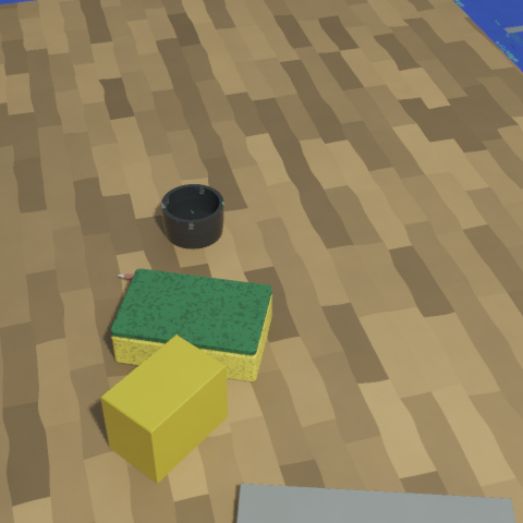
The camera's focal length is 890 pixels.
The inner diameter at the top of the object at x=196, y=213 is 4 centimetres.
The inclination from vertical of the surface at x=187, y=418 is 0 deg.
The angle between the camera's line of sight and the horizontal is 42 deg.
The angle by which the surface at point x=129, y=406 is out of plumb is 89 deg.
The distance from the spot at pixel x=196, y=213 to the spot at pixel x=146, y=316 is 16 centimetres.
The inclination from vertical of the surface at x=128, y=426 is 0 deg.
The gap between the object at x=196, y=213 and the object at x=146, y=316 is 6 centimetres.
